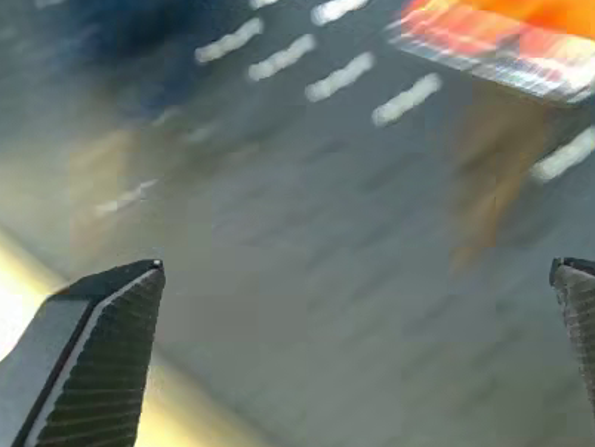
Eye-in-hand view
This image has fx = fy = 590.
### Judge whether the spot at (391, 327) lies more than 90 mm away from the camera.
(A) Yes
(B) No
(A) Yes

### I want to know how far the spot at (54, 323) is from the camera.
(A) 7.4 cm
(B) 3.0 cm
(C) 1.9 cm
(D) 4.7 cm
(A) 7.4 cm

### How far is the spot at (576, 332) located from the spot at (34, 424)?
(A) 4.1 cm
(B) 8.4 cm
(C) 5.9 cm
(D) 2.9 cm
(B) 8.4 cm

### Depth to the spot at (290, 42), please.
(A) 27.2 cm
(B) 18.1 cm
(B) 18.1 cm

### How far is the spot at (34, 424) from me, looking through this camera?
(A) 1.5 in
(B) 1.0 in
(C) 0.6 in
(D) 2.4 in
(D) 2.4 in

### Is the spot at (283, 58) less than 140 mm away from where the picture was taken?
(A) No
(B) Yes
(A) No

